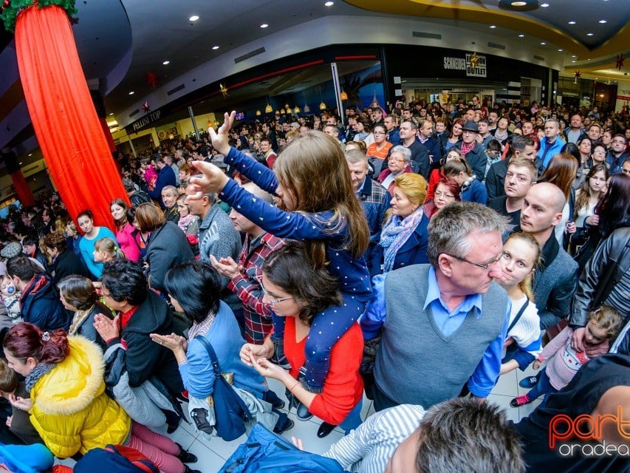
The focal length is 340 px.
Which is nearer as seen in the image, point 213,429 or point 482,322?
point 482,322

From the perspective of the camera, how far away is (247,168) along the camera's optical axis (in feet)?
4.49

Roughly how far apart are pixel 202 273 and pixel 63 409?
0.85m

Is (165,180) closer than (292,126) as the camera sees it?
Yes

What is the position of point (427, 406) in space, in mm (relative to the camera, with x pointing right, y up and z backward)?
(430, -649, -1293)

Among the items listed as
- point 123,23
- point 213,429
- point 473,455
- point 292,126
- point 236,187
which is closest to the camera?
point 473,455

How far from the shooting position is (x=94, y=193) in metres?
4.76

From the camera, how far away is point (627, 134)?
17.0 ft

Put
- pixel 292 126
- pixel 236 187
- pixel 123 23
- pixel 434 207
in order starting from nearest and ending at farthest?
pixel 236 187 → pixel 434 207 → pixel 123 23 → pixel 292 126

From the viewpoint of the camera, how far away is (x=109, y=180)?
15.8ft

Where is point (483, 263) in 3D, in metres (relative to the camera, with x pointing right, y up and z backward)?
(0.55, -0.09, -1.11)

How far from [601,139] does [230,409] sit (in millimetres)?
6070

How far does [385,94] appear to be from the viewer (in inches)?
478

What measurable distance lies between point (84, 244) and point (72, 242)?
1299 millimetres

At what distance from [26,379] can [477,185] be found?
3.41 metres

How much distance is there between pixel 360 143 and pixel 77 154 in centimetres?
388

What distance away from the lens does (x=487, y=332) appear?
1.19 m

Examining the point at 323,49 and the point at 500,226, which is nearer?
the point at 500,226

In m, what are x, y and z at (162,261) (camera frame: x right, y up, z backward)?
(-1.13, -0.19, -2.52)

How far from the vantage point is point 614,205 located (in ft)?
7.99

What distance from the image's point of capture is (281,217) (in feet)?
3.49

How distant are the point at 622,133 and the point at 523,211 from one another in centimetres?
409

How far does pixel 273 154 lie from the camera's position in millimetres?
4839
